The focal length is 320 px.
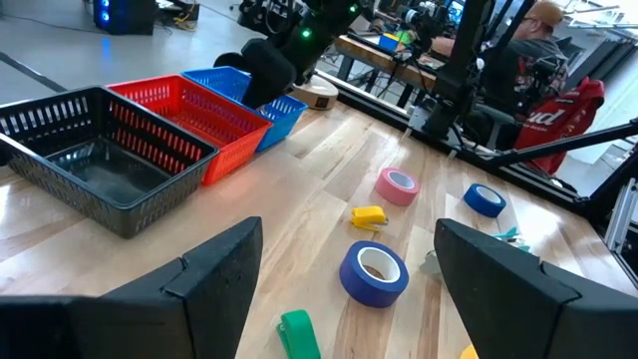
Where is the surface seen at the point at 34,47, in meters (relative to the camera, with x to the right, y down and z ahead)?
(-2.062, -0.972, 2.298)

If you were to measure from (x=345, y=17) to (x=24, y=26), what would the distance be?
131.76 inches

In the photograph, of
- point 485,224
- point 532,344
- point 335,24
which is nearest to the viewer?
point 532,344

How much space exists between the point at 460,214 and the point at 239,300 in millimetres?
486

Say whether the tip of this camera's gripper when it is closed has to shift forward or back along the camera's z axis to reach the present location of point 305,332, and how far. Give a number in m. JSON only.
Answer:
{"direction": "forward", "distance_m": 0.121}

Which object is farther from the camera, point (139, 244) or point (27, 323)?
point (139, 244)

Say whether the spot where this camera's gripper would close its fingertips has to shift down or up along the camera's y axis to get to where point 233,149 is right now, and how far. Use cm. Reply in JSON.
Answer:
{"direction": "up", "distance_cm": 5.5}

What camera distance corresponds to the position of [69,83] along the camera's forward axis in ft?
6.798

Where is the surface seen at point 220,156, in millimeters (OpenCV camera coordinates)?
(-102, -27, 328)

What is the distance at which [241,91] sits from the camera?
52.9cm

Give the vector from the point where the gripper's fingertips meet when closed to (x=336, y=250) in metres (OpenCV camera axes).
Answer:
(0.006, 0.053, 0.233)

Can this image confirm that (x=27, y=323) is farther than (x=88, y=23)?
No

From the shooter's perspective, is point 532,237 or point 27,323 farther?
point 532,237

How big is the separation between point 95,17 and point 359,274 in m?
3.875

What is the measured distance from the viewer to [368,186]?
1.570ft

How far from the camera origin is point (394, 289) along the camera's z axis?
0.945ft

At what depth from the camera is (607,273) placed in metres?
0.514

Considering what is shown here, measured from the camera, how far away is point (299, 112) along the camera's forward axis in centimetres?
47.7

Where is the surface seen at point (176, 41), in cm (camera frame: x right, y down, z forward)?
(-157.1, -153.7, 348.7)

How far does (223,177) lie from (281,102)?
0.188m

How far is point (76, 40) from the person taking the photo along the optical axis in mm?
2659

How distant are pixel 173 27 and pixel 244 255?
458.4 cm

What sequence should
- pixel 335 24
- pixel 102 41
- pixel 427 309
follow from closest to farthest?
pixel 427 309
pixel 335 24
pixel 102 41

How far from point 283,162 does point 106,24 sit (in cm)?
351.1

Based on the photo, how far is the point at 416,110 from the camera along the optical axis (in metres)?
0.829

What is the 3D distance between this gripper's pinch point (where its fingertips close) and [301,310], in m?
0.157

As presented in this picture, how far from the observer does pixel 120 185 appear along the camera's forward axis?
1.022ft
